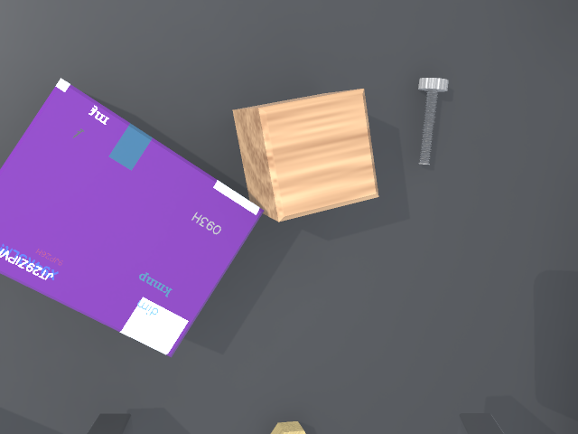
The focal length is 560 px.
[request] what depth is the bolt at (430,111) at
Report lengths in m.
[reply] 0.188 meters.
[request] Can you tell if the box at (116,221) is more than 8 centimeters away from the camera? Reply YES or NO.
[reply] YES.
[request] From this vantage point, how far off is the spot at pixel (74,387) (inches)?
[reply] 6.6 inches.
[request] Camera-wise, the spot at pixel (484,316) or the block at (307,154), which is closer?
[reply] The block at (307,154).
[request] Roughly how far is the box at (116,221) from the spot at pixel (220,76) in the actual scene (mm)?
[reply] 56 millimeters.
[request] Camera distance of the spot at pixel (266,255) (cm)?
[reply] 18.3 centimeters.
